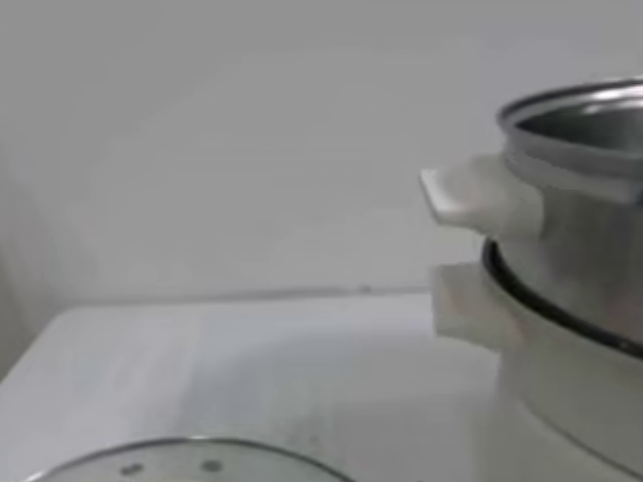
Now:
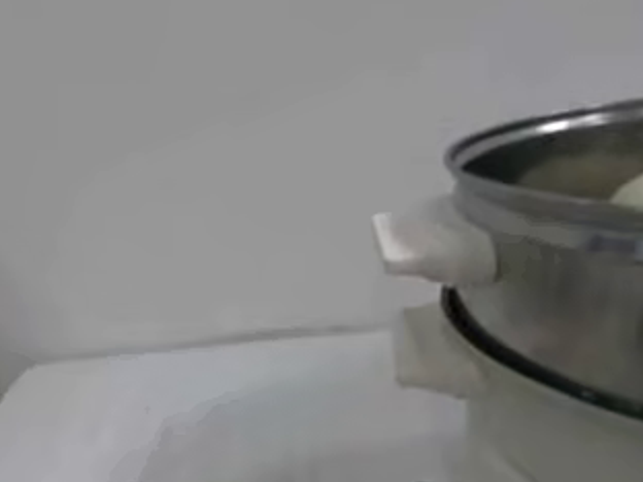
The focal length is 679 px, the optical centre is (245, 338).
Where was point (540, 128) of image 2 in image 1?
[594, 96]
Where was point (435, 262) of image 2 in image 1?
[484, 214]
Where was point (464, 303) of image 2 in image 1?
[506, 260]
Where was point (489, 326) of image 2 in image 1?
[530, 281]
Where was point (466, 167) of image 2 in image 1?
[519, 125]
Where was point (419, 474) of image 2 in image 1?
[443, 431]
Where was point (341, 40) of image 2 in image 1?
out of view
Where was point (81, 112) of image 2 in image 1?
[127, 60]
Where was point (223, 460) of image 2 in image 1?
[252, 407]
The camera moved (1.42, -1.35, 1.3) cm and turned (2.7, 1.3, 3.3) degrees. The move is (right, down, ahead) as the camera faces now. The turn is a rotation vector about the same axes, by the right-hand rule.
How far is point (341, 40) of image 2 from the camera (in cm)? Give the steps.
Same point in image 1: out of view, so can't triangulate
Depth by eye ≈ 58.8 cm
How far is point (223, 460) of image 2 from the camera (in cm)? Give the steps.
Same point in image 1: (252, 407)
Lens distortion: small
Without the rotation = (252, 407) rotated by (-2.7, -1.3, -3.3) degrees = (242, 439)
Shift in y = 439 - 460 = -21 px
Pixels from centre = 439 - 338 = 101 px
Depth = (focal length * move down - pixels from centre * move ahead) / shift = (679 * (-1.35) - 101 * 1.3) / (-21) = (-916.65 - 131.3) / (-21) = -1047.95 / (-21) = 49.9 cm
